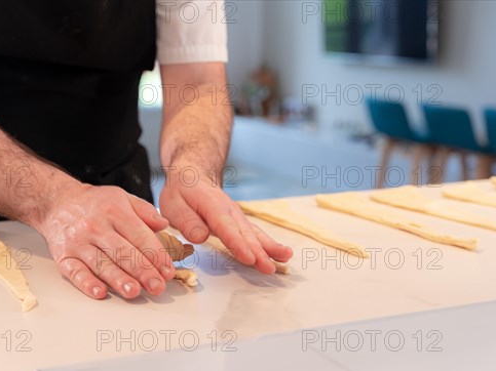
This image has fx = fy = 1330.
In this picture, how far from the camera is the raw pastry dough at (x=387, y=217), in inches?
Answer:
Close to 81.1 inches.
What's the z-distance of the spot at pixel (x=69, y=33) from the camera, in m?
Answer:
Looks like 2.305 metres.
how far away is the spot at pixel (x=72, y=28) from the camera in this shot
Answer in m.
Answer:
That's 2.310 metres.
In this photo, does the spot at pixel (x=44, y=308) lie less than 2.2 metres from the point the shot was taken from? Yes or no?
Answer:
yes
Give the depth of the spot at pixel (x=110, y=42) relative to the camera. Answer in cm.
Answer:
Maybe 233.7 centimetres.
